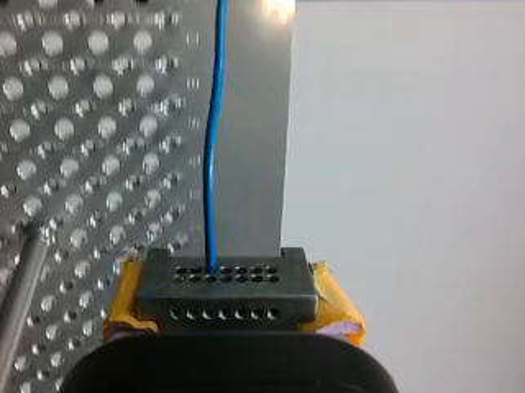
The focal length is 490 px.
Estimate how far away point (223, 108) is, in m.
0.25
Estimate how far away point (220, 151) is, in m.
0.26
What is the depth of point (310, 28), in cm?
28.2
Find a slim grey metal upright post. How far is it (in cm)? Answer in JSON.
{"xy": [15, 315], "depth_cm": 19.2}
